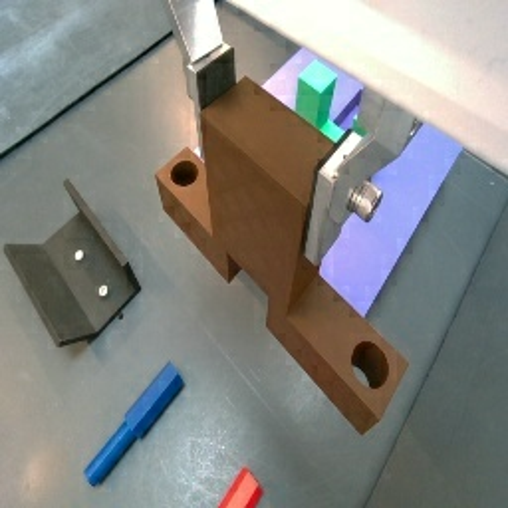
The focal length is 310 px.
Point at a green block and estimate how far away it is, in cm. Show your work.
Pixel: (316, 82)
Opposite edges: (297, 90), (332, 97)
Span in pixels = √((332 − 297)² + (97 − 90)²) = 36 px
Actual span ≈ 3.8 cm
Depth = focal length × actual span ÷ span in pixels = 310 × 3.8 ÷ 36 = 32.7 cm
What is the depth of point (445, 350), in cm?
30.8
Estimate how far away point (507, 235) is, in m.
0.353
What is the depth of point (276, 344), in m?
0.324
